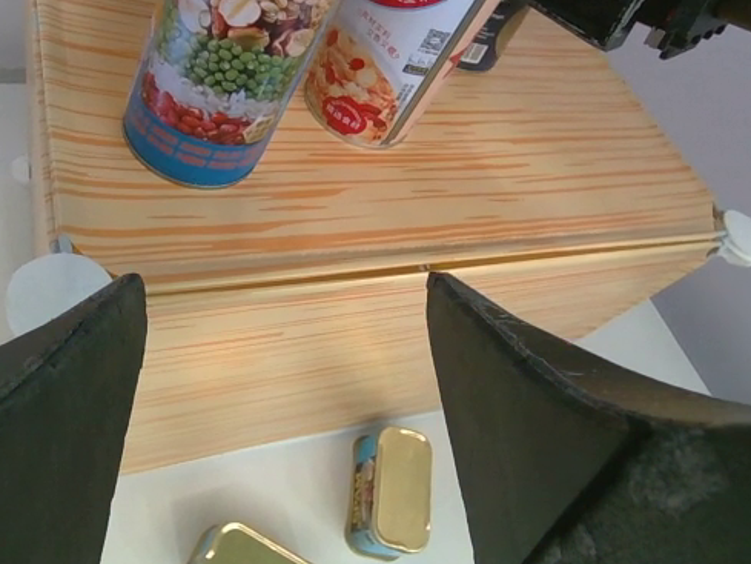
The distance from the camera to the tins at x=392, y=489 comes out to 48.4 centimeters.
The left-right offset of the tins with respect to the end effector is 8.3 centimeters to the right.
